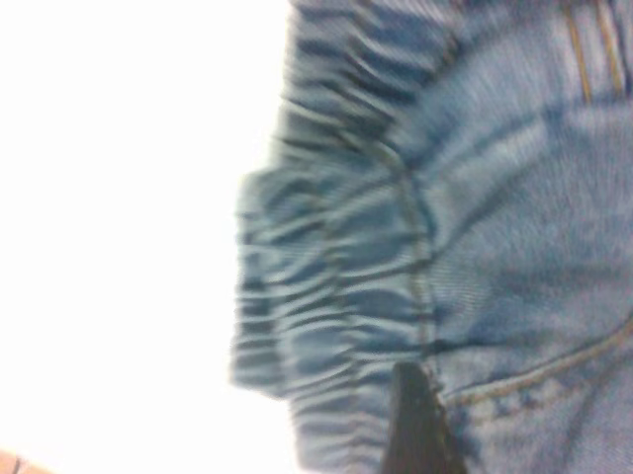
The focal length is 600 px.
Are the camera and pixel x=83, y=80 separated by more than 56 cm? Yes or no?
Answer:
no
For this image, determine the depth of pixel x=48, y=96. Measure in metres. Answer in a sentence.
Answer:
From the viewpoint of this photo, pixel x=48, y=96 is 0.231 m away.
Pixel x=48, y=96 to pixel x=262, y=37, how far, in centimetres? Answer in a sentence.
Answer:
The distance from pixel x=48, y=96 to pixel x=262, y=37 is 9.0 cm.
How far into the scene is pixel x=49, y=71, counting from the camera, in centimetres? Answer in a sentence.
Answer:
The range from the camera to pixel x=49, y=71 is 22.7 cm.
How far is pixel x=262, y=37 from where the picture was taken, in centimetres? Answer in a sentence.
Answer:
Seen from the camera, pixel x=262, y=37 lies at a depth of 20.1 cm.
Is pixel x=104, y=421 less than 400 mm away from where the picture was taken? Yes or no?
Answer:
yes
